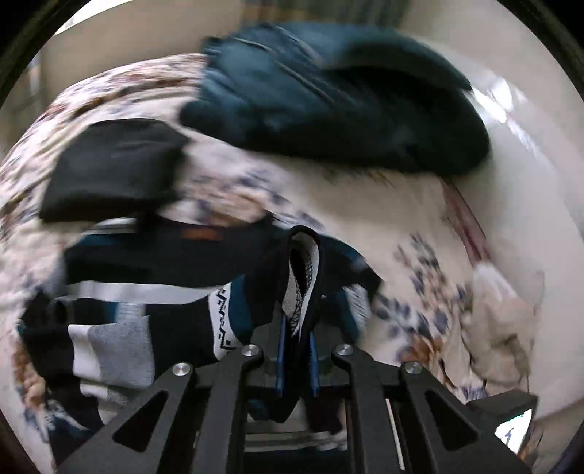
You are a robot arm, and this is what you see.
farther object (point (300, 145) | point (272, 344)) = Point (300, 145).
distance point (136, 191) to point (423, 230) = 473 mm.
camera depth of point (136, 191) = 243 mm.
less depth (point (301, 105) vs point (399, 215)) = Point (301, 105).
